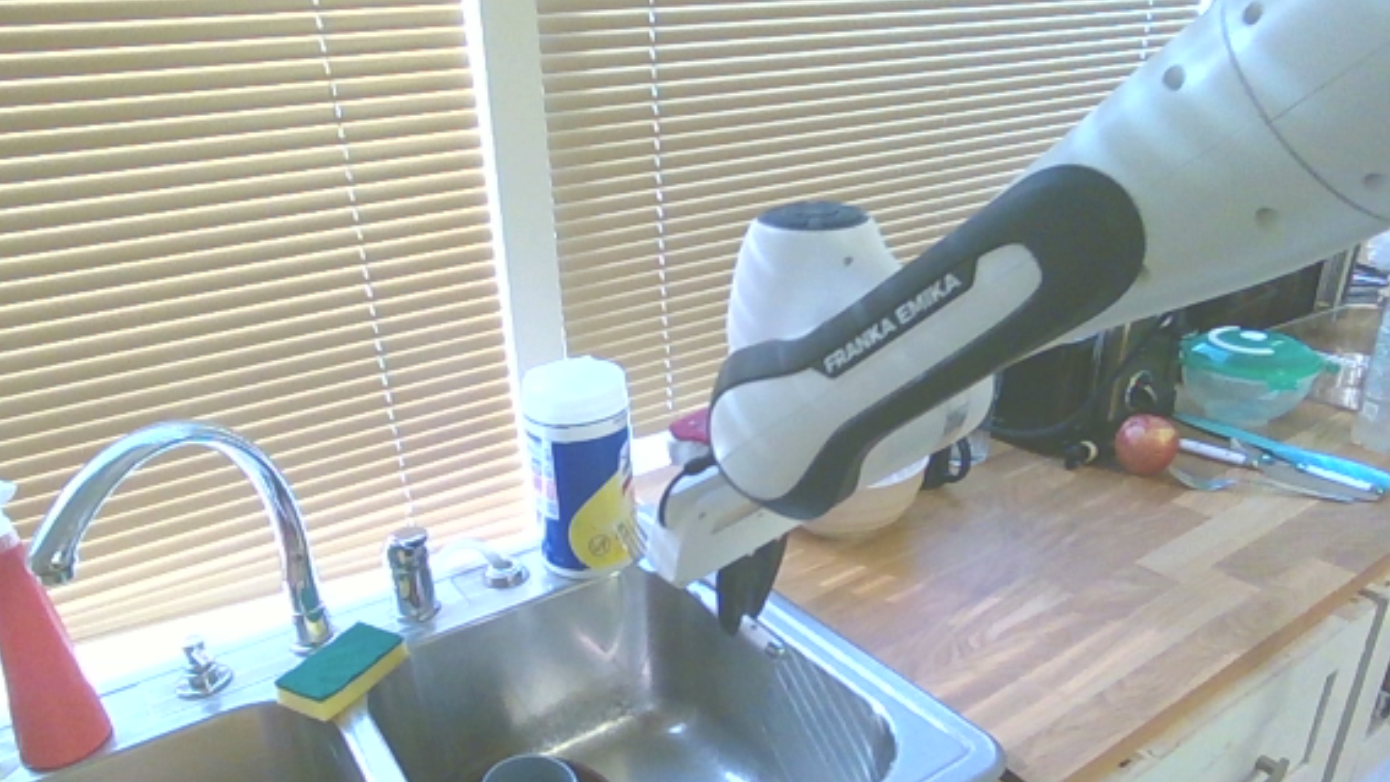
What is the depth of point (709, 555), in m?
0.678
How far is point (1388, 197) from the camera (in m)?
0.360
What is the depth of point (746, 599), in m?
0.757
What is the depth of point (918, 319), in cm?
44.1
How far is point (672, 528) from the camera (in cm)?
65.6
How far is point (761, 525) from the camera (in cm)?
70.4
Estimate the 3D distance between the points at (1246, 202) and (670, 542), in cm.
39.2
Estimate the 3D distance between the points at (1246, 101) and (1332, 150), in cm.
3.4
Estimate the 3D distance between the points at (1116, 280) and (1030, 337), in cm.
4.0
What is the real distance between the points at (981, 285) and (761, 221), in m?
0.202
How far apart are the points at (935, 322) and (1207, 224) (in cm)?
11.0
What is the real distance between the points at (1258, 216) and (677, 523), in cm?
37.7
